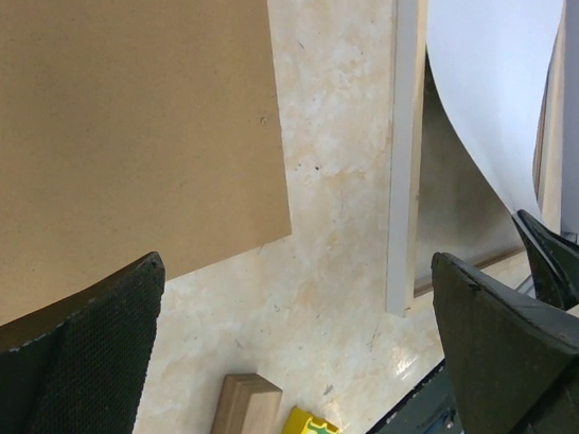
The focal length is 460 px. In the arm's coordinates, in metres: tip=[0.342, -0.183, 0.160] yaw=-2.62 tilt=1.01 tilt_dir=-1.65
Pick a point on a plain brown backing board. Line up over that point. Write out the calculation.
Plain brown backing board: pixel (60, 131)
Going straight down, the gripper lands at: (128, 223)
Offset right in the picture: about -0.034 m
Offset up in the picture: about 0.049 m
Picture right, in the arm's axes = (cos(yaw), sin(yaw)) = (cos(-2.62), sin(-2.62)) = (-0.867, -0.498)
Picture up, in the arm's axes = (-sin(yaw), cos(yaw)) = (0.498, -0.867)
Move = offset right * picture right + offset up * picture up = -0.034 * (-0.867, -0.498) + 0.049 * (0.498, -0.867) = (0.054, -0.026) m
Goal = tip + move = (0.342, -0.183) + (0.054, -0.026) = (0.396, -0.209) m
Length of the move = sqrt(0.054^2 + (-0.026)^2) = 0.060 m
Lined up already (within 0.02 m)? 0.060 >= 0.02, so no
